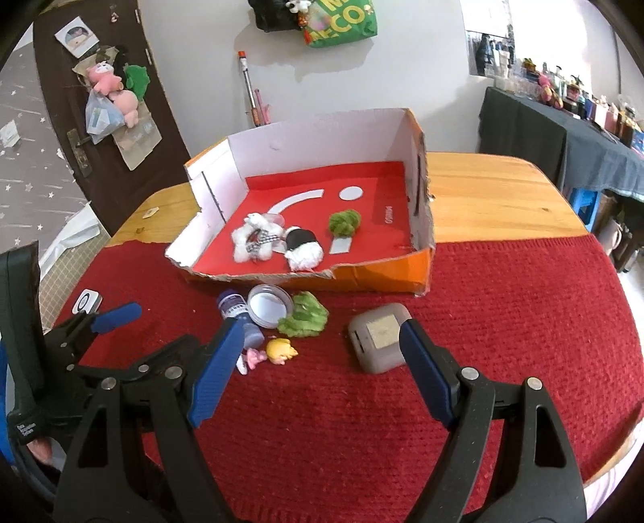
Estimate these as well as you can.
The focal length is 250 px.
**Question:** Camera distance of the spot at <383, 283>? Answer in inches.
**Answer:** 7.6 in.

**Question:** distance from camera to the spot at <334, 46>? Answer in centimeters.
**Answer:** 86.3 cm.

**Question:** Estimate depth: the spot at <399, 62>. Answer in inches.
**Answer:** 34.0 in.

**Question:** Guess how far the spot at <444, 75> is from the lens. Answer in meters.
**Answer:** 0.848 m.

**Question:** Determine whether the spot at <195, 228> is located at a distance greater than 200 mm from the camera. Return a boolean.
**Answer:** True

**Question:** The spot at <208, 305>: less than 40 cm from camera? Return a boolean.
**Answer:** True

